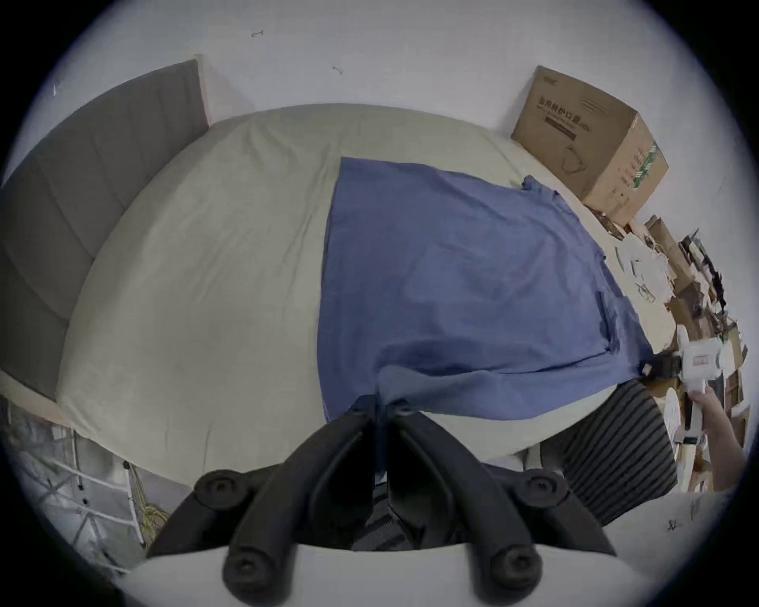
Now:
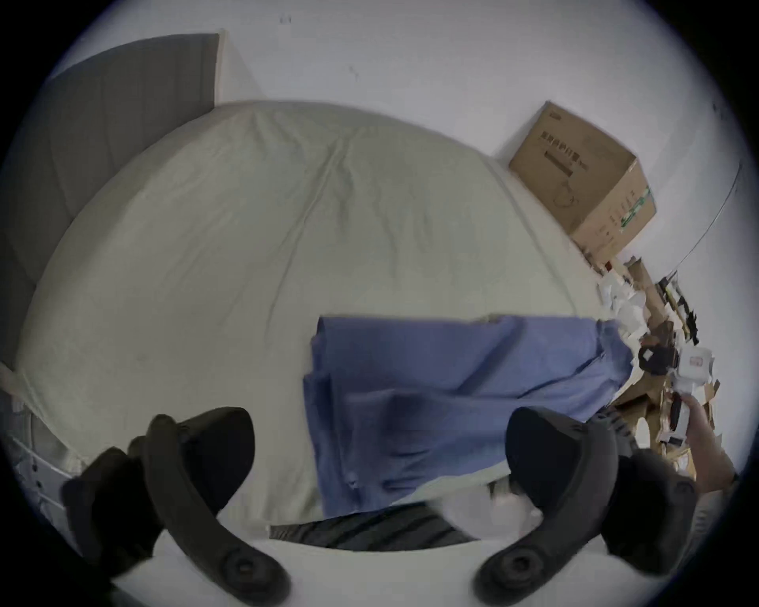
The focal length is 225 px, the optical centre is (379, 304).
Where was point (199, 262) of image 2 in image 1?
[217, 281]
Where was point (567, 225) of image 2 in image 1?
[579, 190]
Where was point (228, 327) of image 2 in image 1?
[249, 334]
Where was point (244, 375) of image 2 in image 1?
[265, 373]
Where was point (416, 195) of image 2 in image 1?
[412, 184]
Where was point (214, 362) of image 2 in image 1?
[240, 365]
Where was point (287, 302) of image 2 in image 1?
[297, 306]
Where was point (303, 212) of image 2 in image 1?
[304, 221]
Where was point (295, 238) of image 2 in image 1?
[299, 246]
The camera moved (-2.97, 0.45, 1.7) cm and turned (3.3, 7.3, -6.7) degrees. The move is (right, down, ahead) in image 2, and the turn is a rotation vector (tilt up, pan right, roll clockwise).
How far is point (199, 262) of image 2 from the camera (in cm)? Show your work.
In image 1: (217, 281)
Lens distortion: too large to triangulate
Depth ≈ 18.3 cm
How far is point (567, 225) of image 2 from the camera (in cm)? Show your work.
In image 1: (579, 190)
Lens distortion: too large to triangulate
Depth ≈ 68.0 cm
